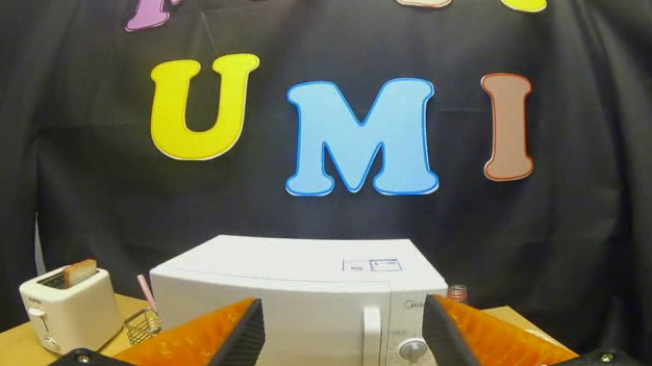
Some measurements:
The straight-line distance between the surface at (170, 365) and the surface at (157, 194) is 806 millimeters.
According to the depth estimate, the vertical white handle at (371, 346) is 370 millimeters from the camera.
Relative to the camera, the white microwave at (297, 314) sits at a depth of 383 millimeters.
